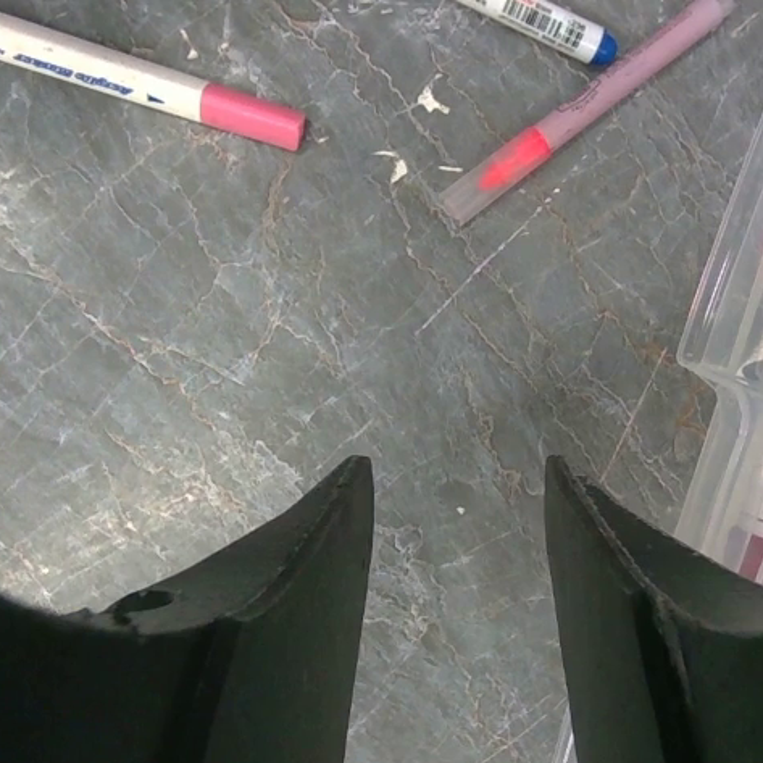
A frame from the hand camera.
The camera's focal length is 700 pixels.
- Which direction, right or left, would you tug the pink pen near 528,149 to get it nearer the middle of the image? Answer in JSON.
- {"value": "left"}
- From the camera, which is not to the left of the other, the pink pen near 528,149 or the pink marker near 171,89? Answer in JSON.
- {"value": "the pink pen"}
